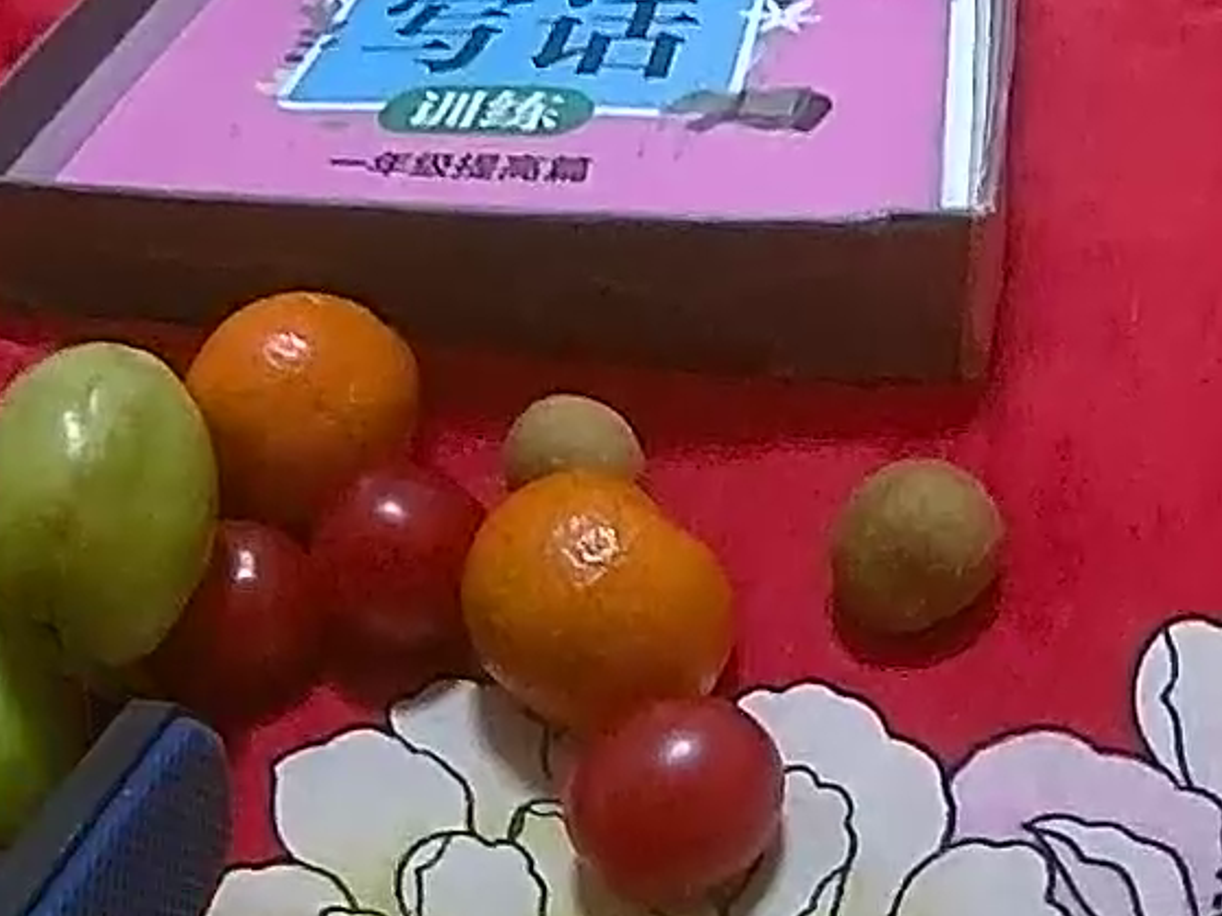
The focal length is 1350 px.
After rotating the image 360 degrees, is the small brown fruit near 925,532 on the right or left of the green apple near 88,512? right
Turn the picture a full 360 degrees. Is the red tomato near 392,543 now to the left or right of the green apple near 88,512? right
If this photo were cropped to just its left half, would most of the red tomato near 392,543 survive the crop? yes
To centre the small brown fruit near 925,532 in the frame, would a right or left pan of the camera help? right
